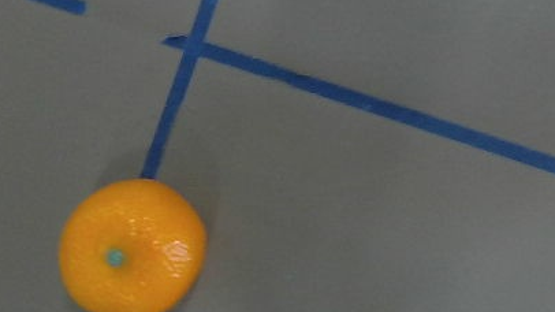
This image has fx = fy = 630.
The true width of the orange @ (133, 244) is 7.9 cm.
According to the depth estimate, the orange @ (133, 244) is 34.6 cm from the camera.
